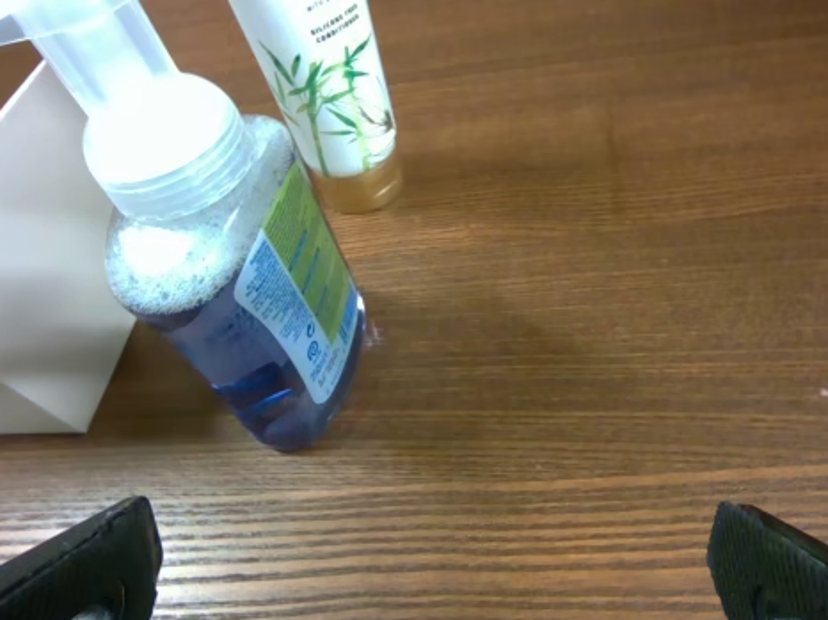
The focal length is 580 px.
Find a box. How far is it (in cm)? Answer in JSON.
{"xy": [11, 322], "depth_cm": 20.3}
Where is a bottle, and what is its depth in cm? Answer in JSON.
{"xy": [228, 269], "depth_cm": 16.2}
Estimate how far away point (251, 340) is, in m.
0.179
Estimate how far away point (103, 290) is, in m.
0.252
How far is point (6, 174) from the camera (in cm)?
20.4
